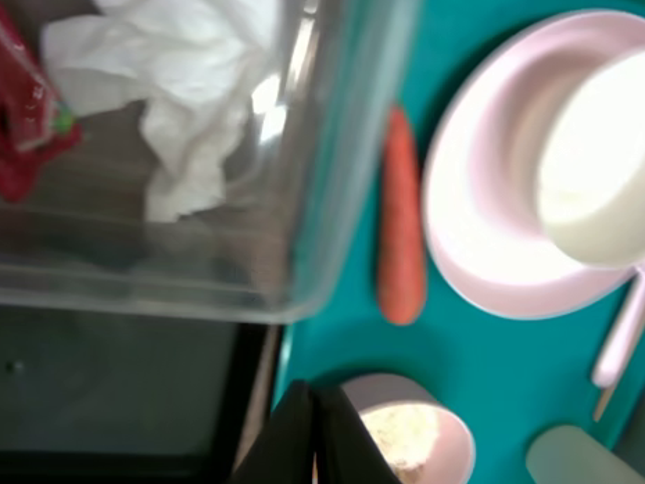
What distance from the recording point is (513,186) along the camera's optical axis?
26.8 cm

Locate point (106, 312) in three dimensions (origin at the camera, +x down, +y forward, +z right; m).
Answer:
(0.041, 0.256, -0.124)

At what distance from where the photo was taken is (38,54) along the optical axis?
199mm

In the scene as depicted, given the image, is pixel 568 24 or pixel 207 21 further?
pixel 568 24

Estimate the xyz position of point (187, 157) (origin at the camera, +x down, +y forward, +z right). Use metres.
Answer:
(-0.039, 0.209, -0.063)

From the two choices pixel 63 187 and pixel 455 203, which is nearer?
pixel 63 187

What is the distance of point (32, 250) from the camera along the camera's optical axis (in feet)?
0.75

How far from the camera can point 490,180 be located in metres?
0.27

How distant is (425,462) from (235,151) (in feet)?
0.86

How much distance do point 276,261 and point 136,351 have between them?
102mm

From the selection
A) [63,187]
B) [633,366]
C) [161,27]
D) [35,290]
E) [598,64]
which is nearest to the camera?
[35,290]

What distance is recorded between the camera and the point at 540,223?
0.787ft

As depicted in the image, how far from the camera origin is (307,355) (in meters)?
0.30

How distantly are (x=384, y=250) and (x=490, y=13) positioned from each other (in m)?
0.14

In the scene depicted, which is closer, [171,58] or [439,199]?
[171,58]

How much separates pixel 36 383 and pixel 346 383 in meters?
0.19

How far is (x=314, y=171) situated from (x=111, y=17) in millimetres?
117

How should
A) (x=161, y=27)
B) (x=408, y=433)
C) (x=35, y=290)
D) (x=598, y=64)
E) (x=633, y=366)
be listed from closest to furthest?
(x=35, y=290)
(x=161, y=27)
(x=598, y=64)
(x=408, y=433)
(x=633, y=366)

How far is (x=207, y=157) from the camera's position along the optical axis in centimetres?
20.8

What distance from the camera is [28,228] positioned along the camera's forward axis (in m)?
0.23

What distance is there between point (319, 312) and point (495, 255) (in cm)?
12.0

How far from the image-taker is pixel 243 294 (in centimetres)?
17.0

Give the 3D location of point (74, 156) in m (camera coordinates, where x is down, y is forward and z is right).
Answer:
(-0.043, 0.220, -0.123)
